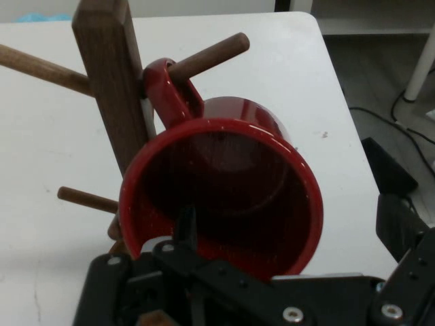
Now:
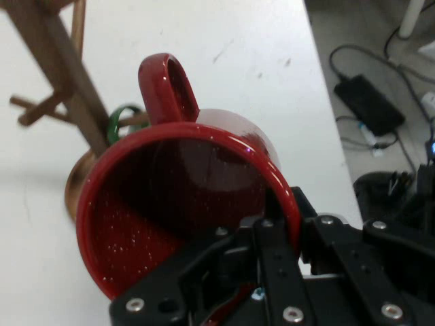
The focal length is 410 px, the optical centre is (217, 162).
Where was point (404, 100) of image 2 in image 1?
[414, 164]
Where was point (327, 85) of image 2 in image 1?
hidden
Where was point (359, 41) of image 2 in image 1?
[366, 104]
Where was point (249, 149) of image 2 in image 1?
moved
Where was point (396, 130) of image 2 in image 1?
[409, 196]
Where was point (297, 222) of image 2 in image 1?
moved
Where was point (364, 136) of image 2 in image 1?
hidden
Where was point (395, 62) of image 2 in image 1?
[403, 125]
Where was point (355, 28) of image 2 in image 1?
[360, 91]
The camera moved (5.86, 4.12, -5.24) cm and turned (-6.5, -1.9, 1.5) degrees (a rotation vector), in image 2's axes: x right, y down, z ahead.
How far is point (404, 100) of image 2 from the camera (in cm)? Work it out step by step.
Match in image 1: (414, 164)
Lens distortion: small
With the camera's turn undone = (414, 164) rotated by (6.5, 1.9, -1.5) degrees = (432, 111)
Parallax in x = 432 − 404 = 28 px
Pixels from centre = 432 − 217 = 215 px
Depth = (focal length × move right − pixels from centre × move ahead) ÷ parallax = (410 × 5.86 − 215 × (-5.24)) ÷ 28 = (2402.6 − (-1126.6)) ÷ 28 = 3529.2 ÷ 28 = 126.0 cm
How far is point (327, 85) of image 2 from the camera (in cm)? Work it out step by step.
Match in image 1: hidden, so can't triangulate
Depth by eye ≈ 130.5 cm
